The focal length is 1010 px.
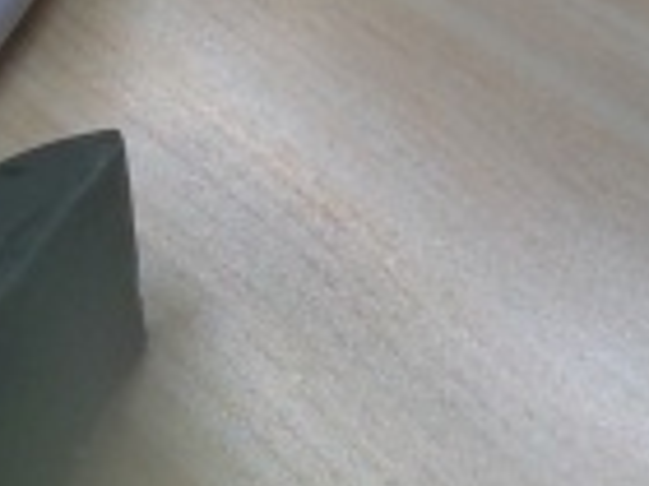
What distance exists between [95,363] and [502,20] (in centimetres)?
6.0

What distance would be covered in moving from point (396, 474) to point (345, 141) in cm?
3.6

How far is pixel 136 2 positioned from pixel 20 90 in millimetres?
17

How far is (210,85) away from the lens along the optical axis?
0.116 metres

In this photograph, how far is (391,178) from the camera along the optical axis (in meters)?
0.109

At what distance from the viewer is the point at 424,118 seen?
0.364 ft

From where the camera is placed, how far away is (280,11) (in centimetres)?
11.9

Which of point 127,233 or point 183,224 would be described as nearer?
point 127,233

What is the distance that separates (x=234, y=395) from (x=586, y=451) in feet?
0.113

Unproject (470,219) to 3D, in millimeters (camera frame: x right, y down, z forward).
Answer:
(16, -3, 106)

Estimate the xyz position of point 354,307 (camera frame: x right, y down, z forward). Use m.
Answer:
(0.003, 0.006, 0.105)

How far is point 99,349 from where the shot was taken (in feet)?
0.283

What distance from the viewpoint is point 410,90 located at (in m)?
0.112

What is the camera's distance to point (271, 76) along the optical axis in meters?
0.116

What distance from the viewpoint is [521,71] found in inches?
4.38

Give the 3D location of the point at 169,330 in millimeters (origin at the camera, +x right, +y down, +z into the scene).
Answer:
(-15, 9, 107)

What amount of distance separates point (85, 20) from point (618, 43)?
0.206ft

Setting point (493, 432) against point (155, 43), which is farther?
point (155, 43)

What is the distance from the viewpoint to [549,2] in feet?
0.374
